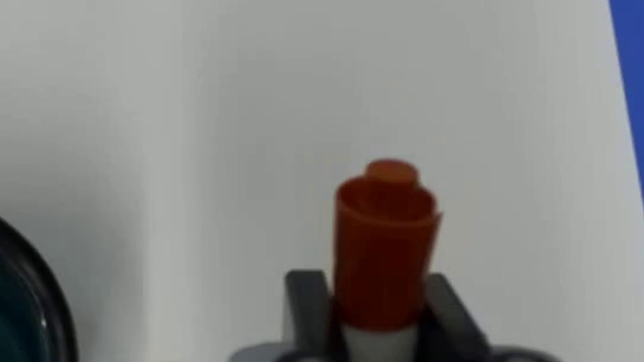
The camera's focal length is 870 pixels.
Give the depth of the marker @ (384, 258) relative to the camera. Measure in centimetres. Approximately 15.1 cm.
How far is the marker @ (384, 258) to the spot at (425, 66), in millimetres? Approximately 258 mm.
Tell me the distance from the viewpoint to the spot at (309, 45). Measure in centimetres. Approximately 38.4 cm.
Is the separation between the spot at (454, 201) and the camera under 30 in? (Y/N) Y.
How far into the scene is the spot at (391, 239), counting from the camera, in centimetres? Approximately 14.9 cm.
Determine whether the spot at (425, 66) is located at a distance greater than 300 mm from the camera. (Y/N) Y.
